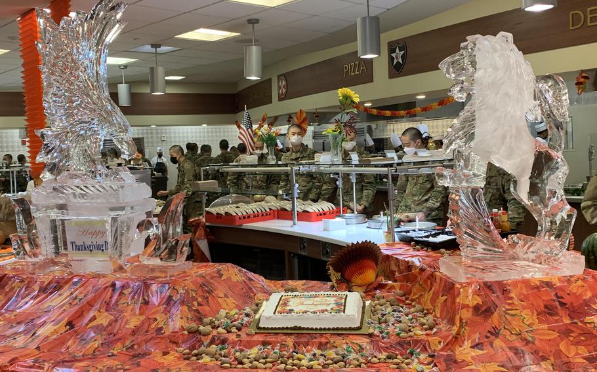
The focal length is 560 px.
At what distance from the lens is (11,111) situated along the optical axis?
41.8ft

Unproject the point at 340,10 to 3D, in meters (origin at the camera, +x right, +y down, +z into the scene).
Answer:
(0.49, -2.07, 6.57)

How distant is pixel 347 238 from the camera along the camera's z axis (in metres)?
3.76

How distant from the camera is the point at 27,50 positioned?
16.3 ft

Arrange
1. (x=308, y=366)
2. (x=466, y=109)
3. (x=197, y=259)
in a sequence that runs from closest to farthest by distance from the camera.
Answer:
(x=308, y=366) < (x=466, y=109) < (x=197, y=259)

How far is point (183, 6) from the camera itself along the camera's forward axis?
6.09m

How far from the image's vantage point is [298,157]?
277 inches

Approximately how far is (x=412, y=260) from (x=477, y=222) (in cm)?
41

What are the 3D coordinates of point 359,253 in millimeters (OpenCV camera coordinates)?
(266, 291, 2416)

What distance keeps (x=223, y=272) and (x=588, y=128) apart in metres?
5.64

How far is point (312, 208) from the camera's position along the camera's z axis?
4.78m

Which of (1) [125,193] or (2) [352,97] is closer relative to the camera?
(1) [125,193]

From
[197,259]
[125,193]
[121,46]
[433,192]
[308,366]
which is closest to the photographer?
[308,366]

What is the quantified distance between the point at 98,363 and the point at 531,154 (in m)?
1.72

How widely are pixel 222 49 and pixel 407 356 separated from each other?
312 inches

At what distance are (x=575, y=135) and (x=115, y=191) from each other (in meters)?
5.91

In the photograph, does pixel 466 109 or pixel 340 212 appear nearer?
pixel 466 109

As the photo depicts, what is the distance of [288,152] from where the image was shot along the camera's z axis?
7.48 metres

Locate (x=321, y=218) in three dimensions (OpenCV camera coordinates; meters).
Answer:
(0.19, 0.28, 4.75)

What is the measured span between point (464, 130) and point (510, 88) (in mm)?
219

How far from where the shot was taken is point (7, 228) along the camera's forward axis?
3.76 meters

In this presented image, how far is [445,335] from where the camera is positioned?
1885 mm
